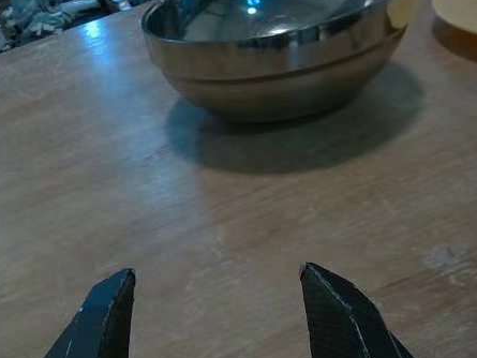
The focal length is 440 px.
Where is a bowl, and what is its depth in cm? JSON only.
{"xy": [267, 45], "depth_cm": 21.1}
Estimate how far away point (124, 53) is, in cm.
45.9
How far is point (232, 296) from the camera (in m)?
0.182
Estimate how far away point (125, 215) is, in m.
0.242
